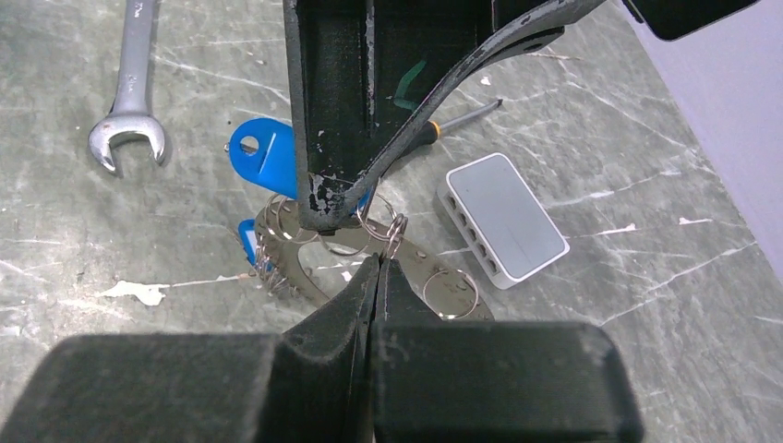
Operator: Suppose a leash fixed at the camera lets a toy go as far as the wrench at (130, 101) at most. Could the toy get to the blue-headed key at (263, 151)?
Robot: Yes.
Operator: Trimming the picture from its right side, which would disappear sooner: the wrench at (130, 101) or the screwdriver at (466, 113)?
Robot: The screwdriver.
Operator: Which way would a fan aimed from the wrench at (130, 101) at the blue-headed key at (263, 151) push the air, right or left as seen by the camera?
Robot: Right.
Operator: Someone who gets it wrong says the screwdriver at (466, 113) is on which side of the gripper in the camera view, left or right?
Robot: Left.
Operator: Relative to the wrench at (130, 101), does the blue-headed key at (263, 151) belong to the foreground or the background of the shot?
Robot: The foreground.
